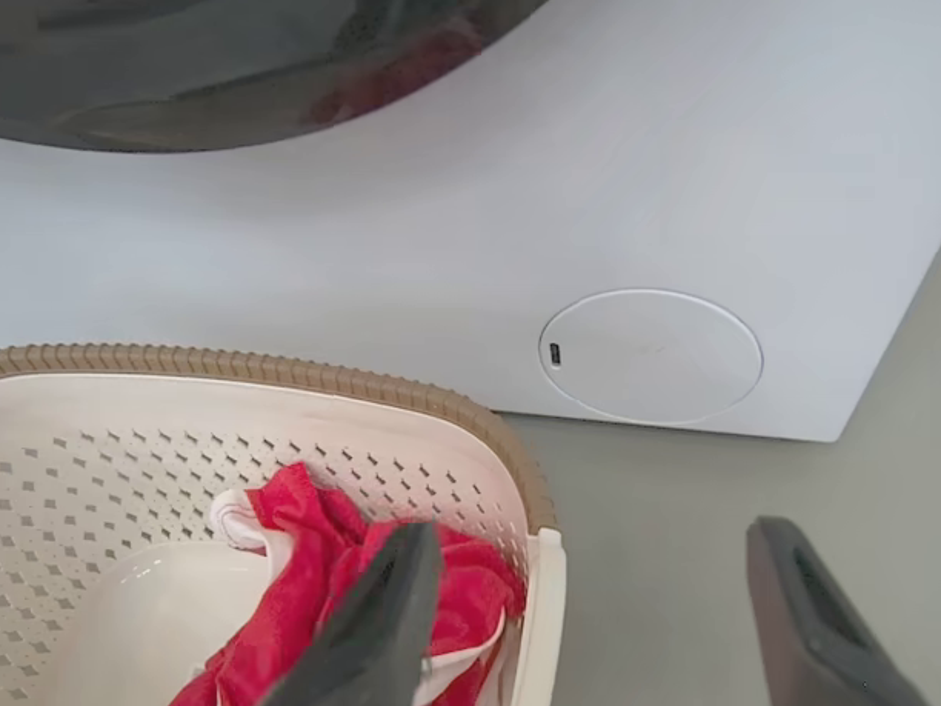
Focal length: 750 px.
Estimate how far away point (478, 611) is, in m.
0.286
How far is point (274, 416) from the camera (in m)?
0.334
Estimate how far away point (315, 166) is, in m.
0.279
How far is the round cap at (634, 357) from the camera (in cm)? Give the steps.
True size ≈ 10.4 cm
Edges: (538, 357), (761, 357)
Size in pixels = 761 − 538 = 223 px
Distance from the camera = focal length × true size ÷ size in pixels = 750 × 10.4 ÷ 223 = 35.0 cm
